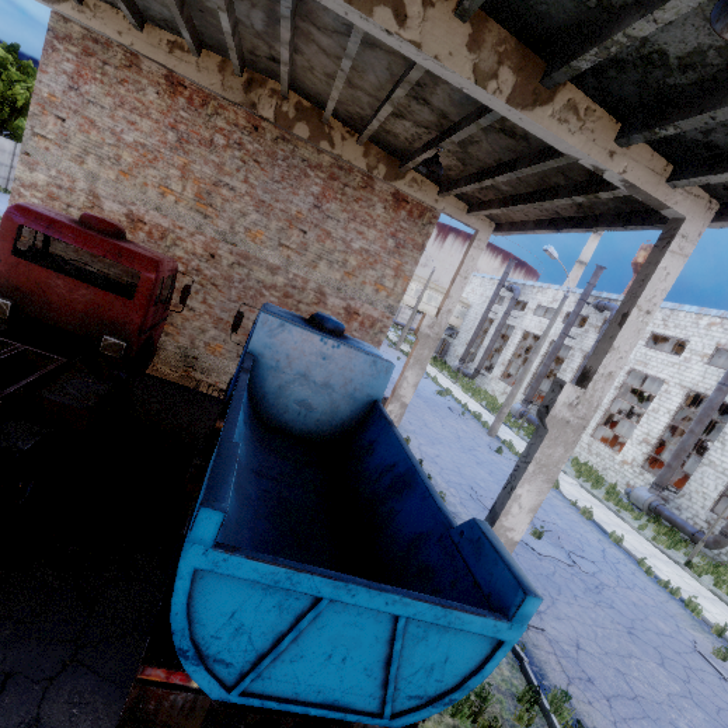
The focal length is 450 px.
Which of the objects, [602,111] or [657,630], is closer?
[602,111]

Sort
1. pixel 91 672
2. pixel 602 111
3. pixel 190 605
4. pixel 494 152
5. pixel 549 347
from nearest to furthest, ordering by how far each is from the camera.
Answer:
pixel 190 605 → pixel 91 672 → pixel 602 111 → pixel 494 152 → pixel 549 347

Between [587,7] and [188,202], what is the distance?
10351 millimetres

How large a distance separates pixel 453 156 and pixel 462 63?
492cm

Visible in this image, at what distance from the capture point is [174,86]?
11703 millimetres

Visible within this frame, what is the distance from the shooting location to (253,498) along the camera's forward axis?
230 inches

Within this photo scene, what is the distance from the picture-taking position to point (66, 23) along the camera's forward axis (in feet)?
36.2

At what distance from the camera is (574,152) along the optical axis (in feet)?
20.2

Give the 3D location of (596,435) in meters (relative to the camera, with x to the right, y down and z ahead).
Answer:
(17.22, 5.44, 33.25)

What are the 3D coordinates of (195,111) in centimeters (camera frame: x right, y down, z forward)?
(-432, -640, 1192)

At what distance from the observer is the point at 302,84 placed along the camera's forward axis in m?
11.0

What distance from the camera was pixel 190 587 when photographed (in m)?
2.98

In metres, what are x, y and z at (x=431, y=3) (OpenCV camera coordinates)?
(0.74, -3.99, 5.33)

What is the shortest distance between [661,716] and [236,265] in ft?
46.1

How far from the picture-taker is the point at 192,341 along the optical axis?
13.3m

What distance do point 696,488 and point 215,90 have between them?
87.6ft

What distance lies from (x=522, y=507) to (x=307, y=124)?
10.3m

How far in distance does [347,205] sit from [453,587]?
437 inches

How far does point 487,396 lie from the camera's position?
4194cm

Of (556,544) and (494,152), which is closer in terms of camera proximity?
(494,152)

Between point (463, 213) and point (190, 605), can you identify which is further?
point (463, 213)

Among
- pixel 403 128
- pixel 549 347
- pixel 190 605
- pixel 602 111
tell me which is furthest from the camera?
pixel 549 347

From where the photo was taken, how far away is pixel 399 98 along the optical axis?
8.21 metres
